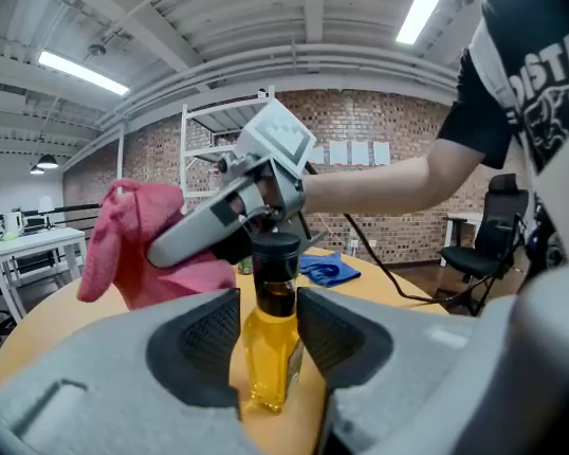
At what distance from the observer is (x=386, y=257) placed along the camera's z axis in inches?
77.79

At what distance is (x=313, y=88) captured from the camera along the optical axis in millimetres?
1632

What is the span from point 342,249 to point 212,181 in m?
1.756

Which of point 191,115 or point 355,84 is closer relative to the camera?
point 191,115

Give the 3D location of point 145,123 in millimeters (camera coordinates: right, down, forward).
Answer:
(-2504, -1856, 1913)

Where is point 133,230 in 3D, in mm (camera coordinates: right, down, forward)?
(-107, 4, 87)

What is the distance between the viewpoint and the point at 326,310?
8.0 cm

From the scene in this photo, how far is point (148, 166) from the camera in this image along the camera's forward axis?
2066 millimetres

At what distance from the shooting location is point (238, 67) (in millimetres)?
1332

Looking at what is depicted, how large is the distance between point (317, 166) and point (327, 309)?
197.2cm

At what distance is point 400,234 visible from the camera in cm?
190.0

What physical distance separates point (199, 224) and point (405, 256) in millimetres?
2560

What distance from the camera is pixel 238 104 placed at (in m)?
1.216

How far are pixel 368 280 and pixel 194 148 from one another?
2.536m

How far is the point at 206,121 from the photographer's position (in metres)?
1.454

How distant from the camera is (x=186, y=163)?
1.984 meters

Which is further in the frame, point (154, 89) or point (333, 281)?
point (154, 89)

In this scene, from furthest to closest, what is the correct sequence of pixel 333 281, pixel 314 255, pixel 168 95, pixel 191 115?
pixel 168 95 > pixel 191 115 > pixel 314 255 > pixel 333 281

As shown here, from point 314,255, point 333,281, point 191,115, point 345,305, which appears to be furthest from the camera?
point 191,115

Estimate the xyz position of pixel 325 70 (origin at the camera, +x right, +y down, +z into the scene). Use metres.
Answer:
(0.599, -2.088, 1.551)

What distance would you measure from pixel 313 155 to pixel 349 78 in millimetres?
1230

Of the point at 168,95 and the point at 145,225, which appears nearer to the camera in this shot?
the point at 145,225

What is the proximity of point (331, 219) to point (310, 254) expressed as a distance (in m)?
1.452
